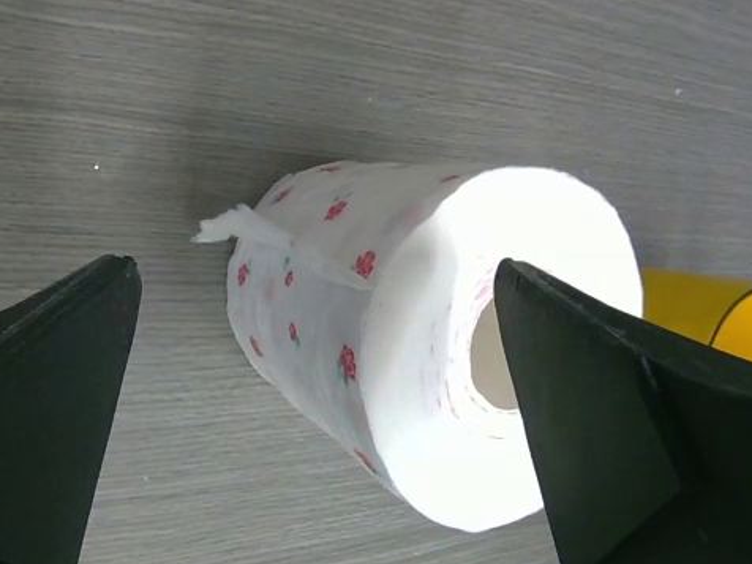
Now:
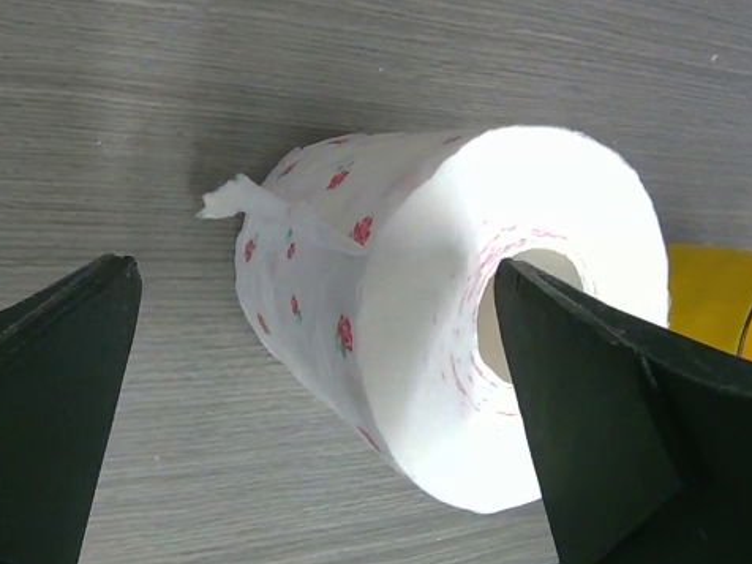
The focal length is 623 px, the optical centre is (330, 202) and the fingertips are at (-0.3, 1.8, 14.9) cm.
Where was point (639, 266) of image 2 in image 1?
[615, 289]
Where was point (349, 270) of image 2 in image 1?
[353, 303]
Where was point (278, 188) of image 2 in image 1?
[273, 215]
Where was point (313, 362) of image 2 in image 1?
[311, 387]
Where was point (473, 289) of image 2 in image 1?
[467, 321]
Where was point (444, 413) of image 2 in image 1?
[439, 436]
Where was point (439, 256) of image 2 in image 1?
[438, 289]
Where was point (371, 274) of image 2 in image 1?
[375, 307]
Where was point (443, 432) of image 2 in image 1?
[437, 454]
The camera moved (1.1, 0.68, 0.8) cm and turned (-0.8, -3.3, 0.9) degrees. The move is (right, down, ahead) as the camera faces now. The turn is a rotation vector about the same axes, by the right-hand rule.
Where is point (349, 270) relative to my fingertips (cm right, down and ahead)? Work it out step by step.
Match in image 1: (353, 303)
Lens distortion: small
Corrected for the turn = (353, 303) rotated by (0.8, 3.3, -0.9) degrees = (390, 294)
Parallax in x = 390 - 349 = 41 px
Pixels from centre = 390 - 330 = 60 px
Depth = (focal length · move right - pixels from centre · move ahead) / parallax = (623 · 1.1 - 60 · 0.8) / 41 = (685.3 - 48) / 41 = 637.3 / 41 = 15.5 cm
Right of the camera = (x - centre x) · depth / focal length = (349 - 330) · 15.5 / 623 = 0.5 cm
Down from the camera = (y - centre y) · depth / focal length = (270 - 202) · 15.5 / 623 = 1.7 cm
From the fingertips = (right, down, depth) - fingertips = (0.5, 1.7, 15.5) - (-0.3, 1.8, 14.9) = (0.8, -0.1, 0.6) cm
Between the fingers? yes
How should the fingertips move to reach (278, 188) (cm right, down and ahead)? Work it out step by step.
Match in image 1: (273, 215)
Lens distortion: small
Corrected for the turn = (273, 215) rotated by (0.8, 3.3, -0.9) degrees = (309, 207)
Parallax in x = 309 - 278 = 31 px
Pixels from centre = 309 - 330 = -21 px
Depth = (focal length · move right - pixels from centre · move ahead) / parallax = (623 · 1.1 - (-21) · 0.8) / 31 = (685.3 - (-16.8)) / 31 = 702.1 / 31 = 22.6 cm
Right of the camera = (x - centre x) · depth / focal length = (278 - 330) · 22.6 / 623 = -1.9 cm
Down from the camera = (y - centre y) · depth / focal length = (188 - 202) · 22.6 / 623 = -0.5 cm
From the fingertips = (right, down, depth) - fingertips = (-1.9, -0.5, 22.6) - (-0.3, 1.8, 14.9) = (-1.6, -2.3, 7.7) cm
Between the fingers? no
